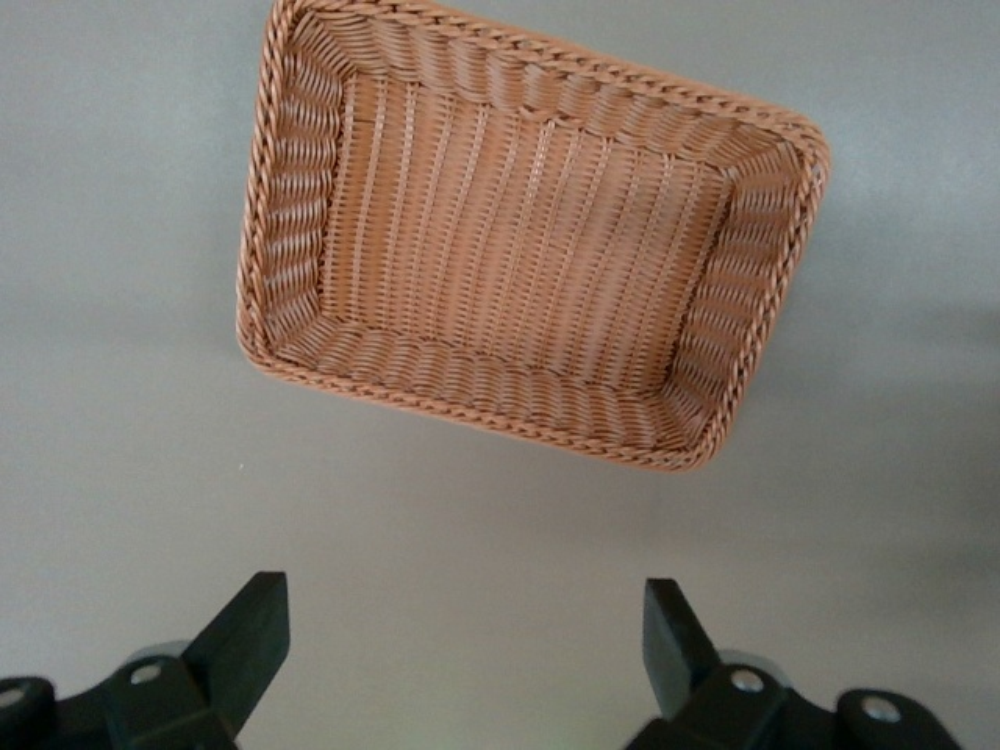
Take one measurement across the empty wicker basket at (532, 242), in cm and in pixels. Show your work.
Real span: about 34.3 cm
Edges: (250, 163), (782, 296)
Span in pixels = sqrt((782 - 250)^2 + (296 - 163)^2) = 548 px
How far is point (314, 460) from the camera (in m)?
0.50
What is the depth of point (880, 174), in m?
0.43
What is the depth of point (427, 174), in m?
0.42
